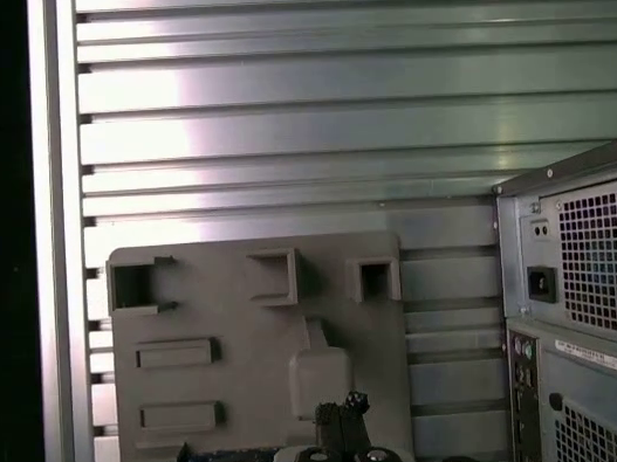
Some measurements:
Q1. Is the grey blocky fixture at (252, 342) less than 6 inches out from the lens? True or false?
A1. False

Q2. checking depth order, the spot at pixel (610, 310) or the spot at pixel (610, 88) nearer the camera?
A2. The spot at pixel (610, 310)

Q3. Roughly how far is the spot at pixel (103, 0) from the grey blocky fixture at (252, 342) in the actual scene? Roughly is fine.
A3. About 11 inches

Q4. Let me know the depth of the spot at pixel (450, 235). Roughly is fine.
A4. About 14 inches

Q5. What distance is there between the spot at pixel (450, 235) and the spot at pixel (610, 310)? Roughly is fine.
A5. About 5 inches

Q6. Compute the depth of the spot at pixel (568, 201) in camera coordinates. Roughly is fine.
A6. About 11 inches

